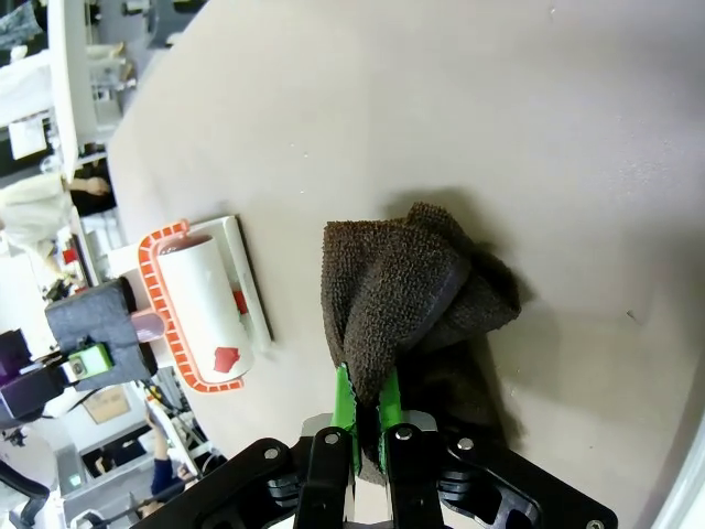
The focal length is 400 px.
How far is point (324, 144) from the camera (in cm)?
18.7
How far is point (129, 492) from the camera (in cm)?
387.2
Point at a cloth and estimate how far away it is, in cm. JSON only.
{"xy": [409, 298], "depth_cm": 11.8}
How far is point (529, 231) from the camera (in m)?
0.127
